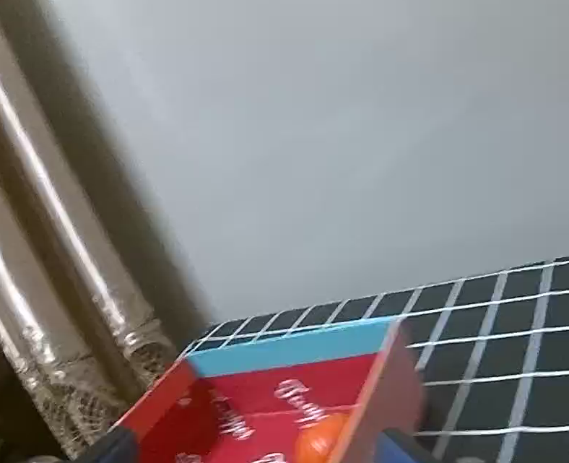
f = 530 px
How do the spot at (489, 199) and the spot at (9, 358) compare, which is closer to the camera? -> the spot at (489, 199)
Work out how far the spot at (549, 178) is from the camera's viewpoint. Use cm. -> 40.2 cm
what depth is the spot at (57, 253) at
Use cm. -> 62.1 cm
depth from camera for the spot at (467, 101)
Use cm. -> 41.6 cm
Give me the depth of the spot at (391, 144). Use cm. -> 46.5 cm
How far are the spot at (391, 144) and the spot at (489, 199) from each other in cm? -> 9.8 cm
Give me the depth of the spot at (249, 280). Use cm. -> 61.5 cm
